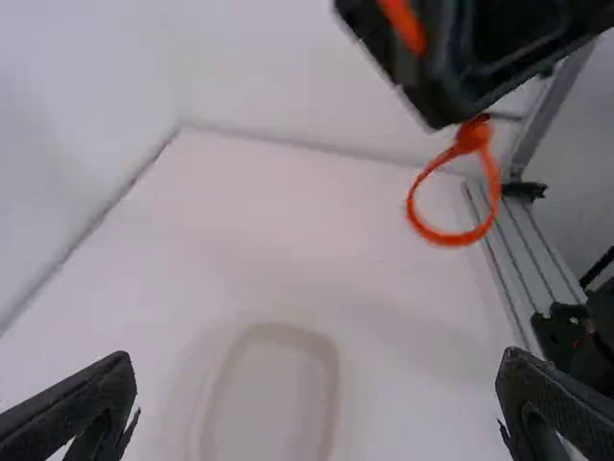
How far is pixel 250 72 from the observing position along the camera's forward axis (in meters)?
0.818

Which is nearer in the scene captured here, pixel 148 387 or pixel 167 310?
pixel 148 387

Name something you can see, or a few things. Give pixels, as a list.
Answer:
- tie (452, 198)

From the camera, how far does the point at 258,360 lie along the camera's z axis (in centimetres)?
45.7

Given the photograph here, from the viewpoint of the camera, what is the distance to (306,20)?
73.9 centimetres

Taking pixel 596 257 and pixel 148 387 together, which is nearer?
pixel 148 387

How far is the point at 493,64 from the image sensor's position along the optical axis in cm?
9.4

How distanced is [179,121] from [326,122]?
35.6 centimetres

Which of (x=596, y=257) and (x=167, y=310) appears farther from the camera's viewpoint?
(x=596, y=257)

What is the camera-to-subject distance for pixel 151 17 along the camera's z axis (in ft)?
2.277

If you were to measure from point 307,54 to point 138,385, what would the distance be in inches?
26.74

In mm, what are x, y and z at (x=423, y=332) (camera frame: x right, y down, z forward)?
(153, 139, 529)

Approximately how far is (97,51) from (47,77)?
11.5cm

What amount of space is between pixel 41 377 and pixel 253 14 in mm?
706

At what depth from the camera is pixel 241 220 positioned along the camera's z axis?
66.3 cm

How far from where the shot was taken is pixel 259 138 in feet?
2.978

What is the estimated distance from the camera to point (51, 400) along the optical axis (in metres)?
0.067

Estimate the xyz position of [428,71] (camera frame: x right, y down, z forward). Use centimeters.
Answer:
(2.6, -3.7, 8.5)
